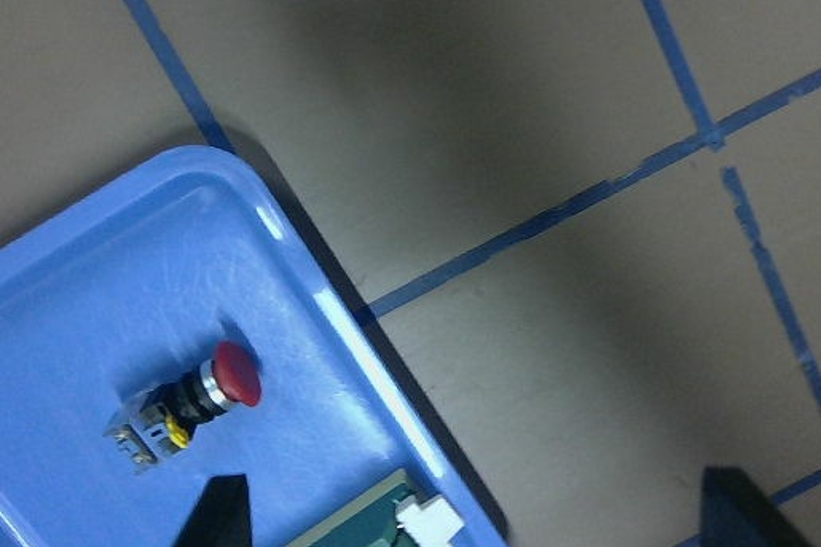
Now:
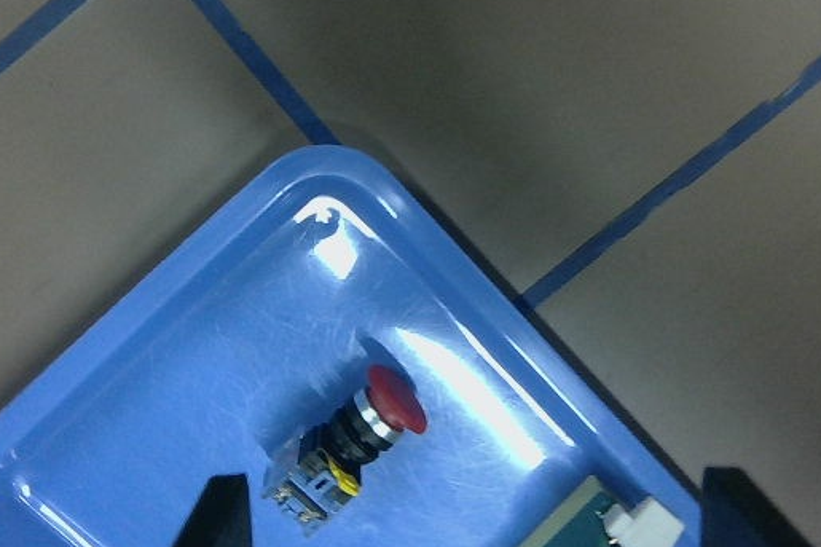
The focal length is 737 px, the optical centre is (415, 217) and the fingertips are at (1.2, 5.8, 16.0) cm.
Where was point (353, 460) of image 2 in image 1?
[189, 418]
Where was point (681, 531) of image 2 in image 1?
[461, 527]
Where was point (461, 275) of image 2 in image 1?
[315, 280]
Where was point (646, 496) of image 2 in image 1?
[437, 494]
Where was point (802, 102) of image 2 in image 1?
[638, 187]
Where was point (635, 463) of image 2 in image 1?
[436, 464]
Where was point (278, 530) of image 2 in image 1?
[117, 465]
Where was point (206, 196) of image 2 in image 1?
[104, 169]
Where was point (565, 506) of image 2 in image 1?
[372, 490]
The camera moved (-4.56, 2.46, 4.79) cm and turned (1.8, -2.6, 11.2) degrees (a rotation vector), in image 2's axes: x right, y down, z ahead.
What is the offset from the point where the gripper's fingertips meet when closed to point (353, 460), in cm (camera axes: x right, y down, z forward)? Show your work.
In image 1: (189, 418)
Lens distortion: small
With the camera's turn undone = (189, 418) rotated by (-1.8, 2.6, -11.2) degrees = (268, 477)
Disparity in x = 268 - 353 = -85 px
Pixels from centre = 268 - 415 = -147 px
Depth = (focal length × move right - pixels from centre × move ahead) / disparity = (737 × (-4.56) - (-147) × 4.79) / (-85) = (-3360.72 - (-704.13)) / (-85) = -2656.59 / (-85) = 31.3 cm
Right of the camera = (x - centre x) × depth / focal length = (353 - 415) × 31.3 / 737 = -2.6 cm
Down from the camera = (y - centre y) × depth / focal length = (460 - 217) × 31.3 / 737 = 10.3 cm
Offset = (right, down, depth) - fingertips = (-2.6, 10.3, 31.3) - (1.2, 5.8, 16.0) = (-3.8, 4.5, 15.3) cm
Between the fingers? no
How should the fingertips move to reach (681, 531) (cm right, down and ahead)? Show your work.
In image 1: (461, 527)
Lens distortion: small
With the camera's turn undone = (461, 527) rotated by (-1.8, 2.6, -11.2) degrees = (558, 538)
Disparity in x = 558 - 681 = -123 px
Pixels from centre = 558 - 415 = 143 px
Depth = (focal length × move right - pixels from centre × move ahead) / disparity = (737 × (-4.56) - 143 × 4.79) / (-123) = (-3360.72 - 684.97) / (-123) = -4045.69 / (-123) = 32.9 cm
Right of the camera = (x - centre x) × depth / focal length = (681 - 415) × 32.9 / 737 = 11.9 cm
Down from the camera = (y - centre y) × depth / focal length = (531 - 217) × 32.9 / 737 = 14.0 cm
Offset = (right, down, depth) - fingertips = (11.9, 14.0, 32.9) - (1.2, 5.8, 16.0) = (10.7, 8.2, 16.9) cm
Between the fingers? no
